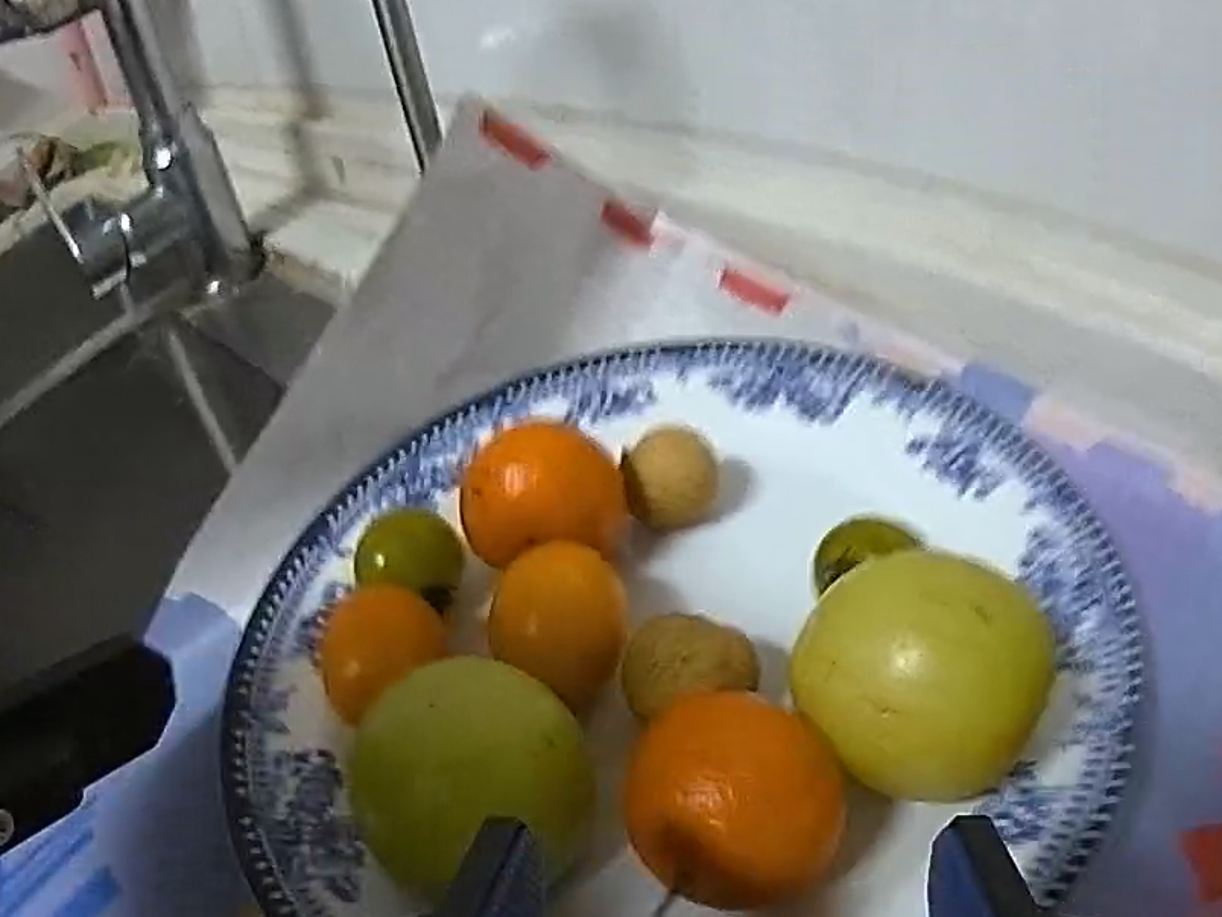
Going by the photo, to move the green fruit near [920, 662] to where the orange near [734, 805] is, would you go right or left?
Left
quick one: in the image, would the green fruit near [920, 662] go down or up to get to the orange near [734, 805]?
Down
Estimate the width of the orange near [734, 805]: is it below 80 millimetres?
Yes
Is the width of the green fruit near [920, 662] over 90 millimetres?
No
